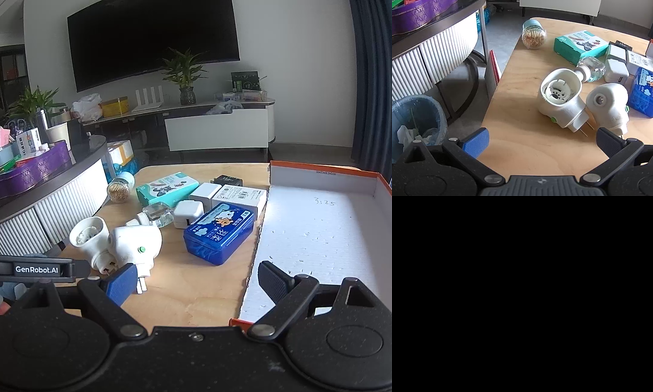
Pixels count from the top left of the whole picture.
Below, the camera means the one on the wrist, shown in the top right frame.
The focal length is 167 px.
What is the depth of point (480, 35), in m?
1.145
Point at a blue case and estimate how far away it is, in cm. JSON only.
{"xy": [647, 98], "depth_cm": 21.7}
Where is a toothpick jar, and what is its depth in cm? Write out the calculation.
Position in the image: (534, 37)
Opposite edges: (522, 41), (542, 26)
Size in pixels = sqrt((542 - 522)^2 + (41 - 26)^2) = 25 px
Actual size: about 5.0 cm
Distance = focal length * actual size / size in pixels = 167 * 5.0 / 25 = 33.4 cm
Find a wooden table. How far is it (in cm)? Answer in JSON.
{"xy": [521, 146], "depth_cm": 18.6}
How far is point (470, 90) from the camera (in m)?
0.730
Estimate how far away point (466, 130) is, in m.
0.603
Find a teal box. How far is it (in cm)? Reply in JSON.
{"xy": [580, 47], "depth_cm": 29.9}
